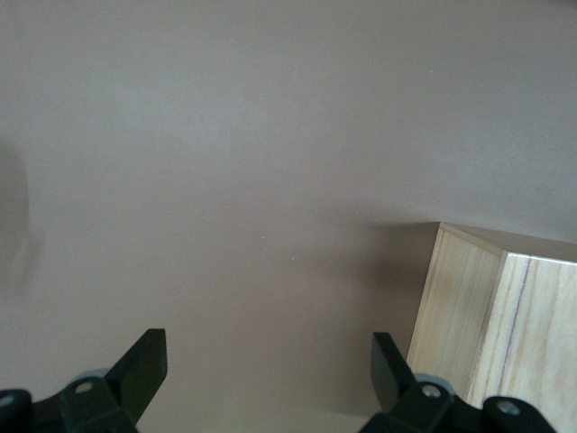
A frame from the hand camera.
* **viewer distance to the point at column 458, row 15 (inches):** 22
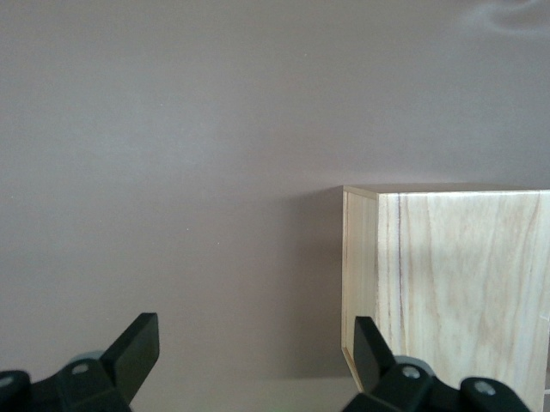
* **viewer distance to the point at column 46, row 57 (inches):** 24
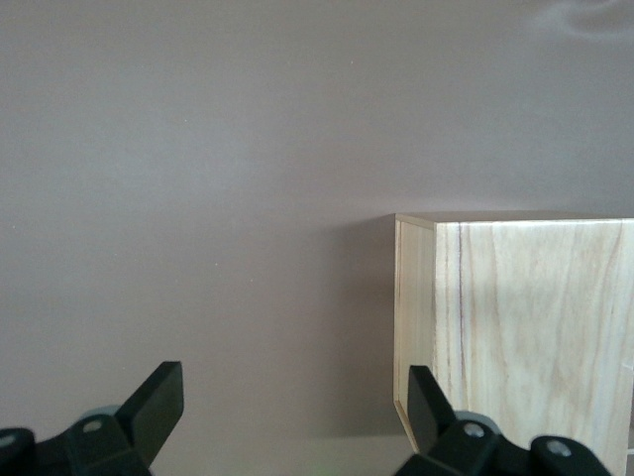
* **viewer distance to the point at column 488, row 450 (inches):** 4
